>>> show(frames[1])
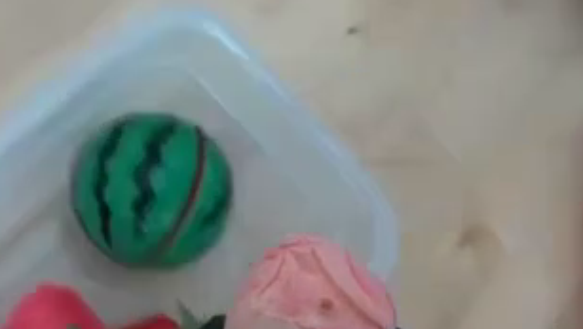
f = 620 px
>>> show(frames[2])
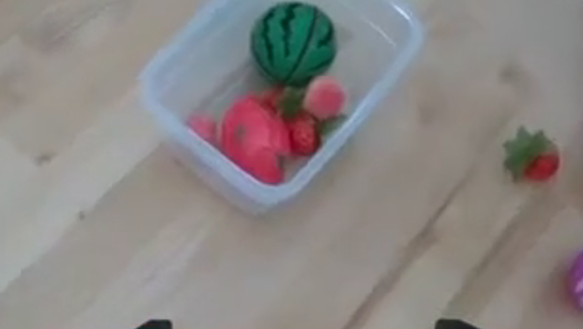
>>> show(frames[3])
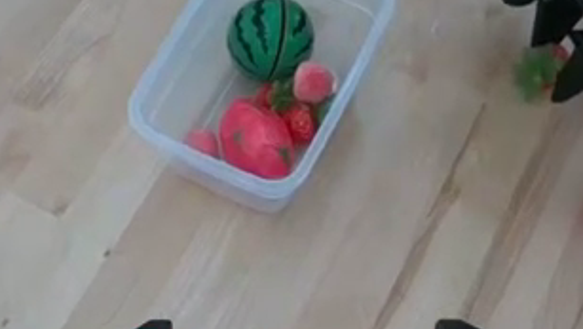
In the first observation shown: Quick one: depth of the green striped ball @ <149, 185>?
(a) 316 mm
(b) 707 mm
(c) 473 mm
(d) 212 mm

(d)

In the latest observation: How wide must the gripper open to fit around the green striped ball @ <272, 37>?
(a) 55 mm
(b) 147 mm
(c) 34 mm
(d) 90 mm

(a)

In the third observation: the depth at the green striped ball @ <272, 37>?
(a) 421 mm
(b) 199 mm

(a)

